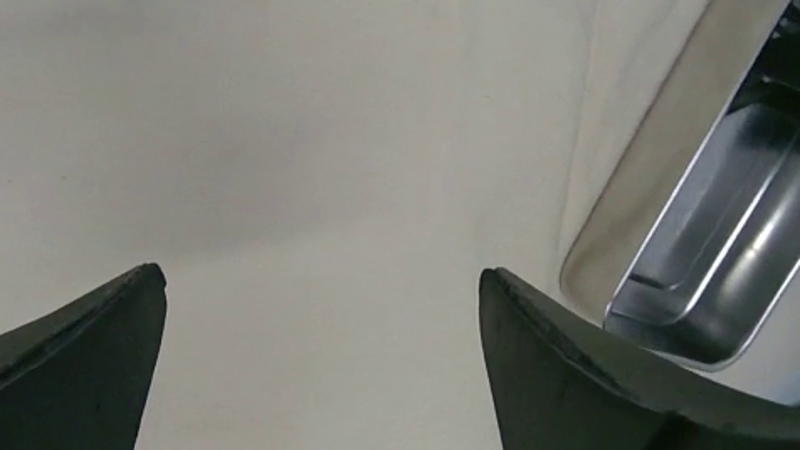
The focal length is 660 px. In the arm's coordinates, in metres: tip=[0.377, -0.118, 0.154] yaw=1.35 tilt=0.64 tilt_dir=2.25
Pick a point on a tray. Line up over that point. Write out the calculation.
Tray: at (651, 156)
Where the gripper would land: (194, 127)
Error right in the image ~ 0.240 m
Error up in the image ~ -0.039 m
Image right, in the arm's axes = (cos(yaw), sin(yaw)) = (cos(1.35), sin(1.35)) = (0.219, 0.976)
Image up, in the arm's axes = (-sin(yaw), cos(yaw)) = (-0.976, 0.219)
Move = error right * image right + error up * image up = 0.240 * (0.219, 0.976) + (-0.039) * (-0.976, 0.219) = (0.091, 0.226) m
Goal = tip + move = (0.377, -0.118) + (0.091, 0.226) = (0.468, 0.108) m
Distance to move = sqrt(0.091**2 + 0.226**2) = 0.244 m
Lined up already (within 0.02 m)? 0.244 >= 0.02, so no
